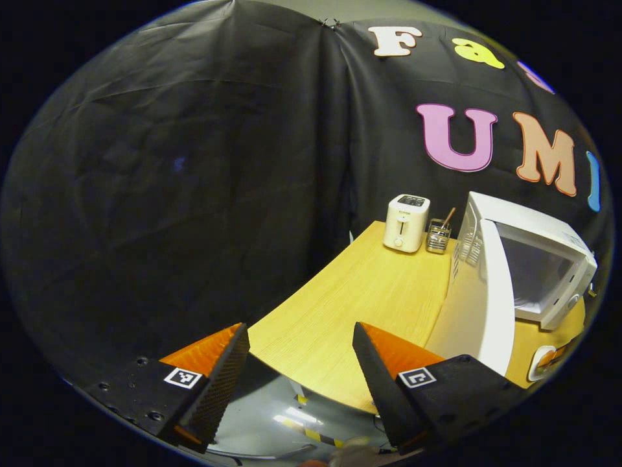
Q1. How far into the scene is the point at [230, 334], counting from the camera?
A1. approximately 4.4 inches

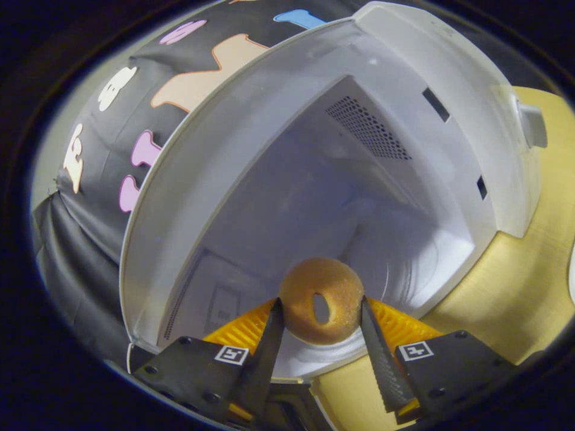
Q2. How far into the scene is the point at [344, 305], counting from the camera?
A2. approximately 4.3 inches

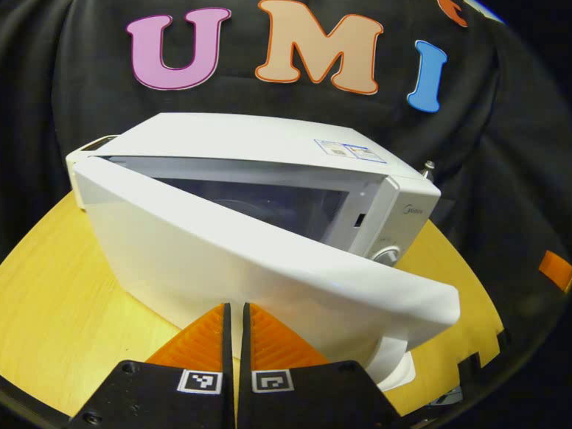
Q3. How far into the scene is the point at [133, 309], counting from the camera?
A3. approximately 10.5 inches

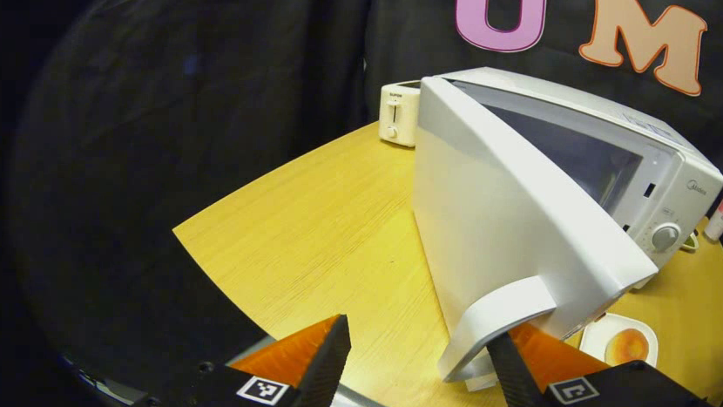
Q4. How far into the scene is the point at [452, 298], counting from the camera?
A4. approximately 10.0 inches

